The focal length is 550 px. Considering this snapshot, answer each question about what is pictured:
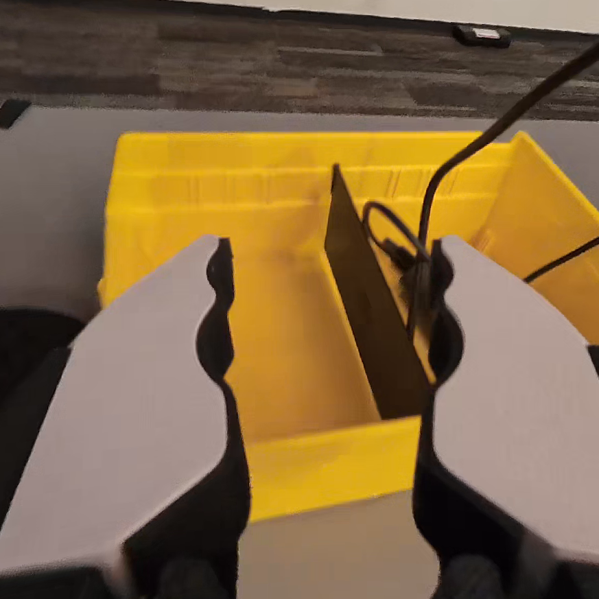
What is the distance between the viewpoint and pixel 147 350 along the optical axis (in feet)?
0.31

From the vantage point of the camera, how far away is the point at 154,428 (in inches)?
3.17

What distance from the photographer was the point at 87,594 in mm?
63

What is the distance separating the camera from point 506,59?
2.64 meters

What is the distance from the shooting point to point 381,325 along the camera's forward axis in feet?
1.02

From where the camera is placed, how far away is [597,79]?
2.60 meters

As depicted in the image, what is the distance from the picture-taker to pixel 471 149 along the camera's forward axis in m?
0.23

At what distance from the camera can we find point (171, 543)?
7.0 cm
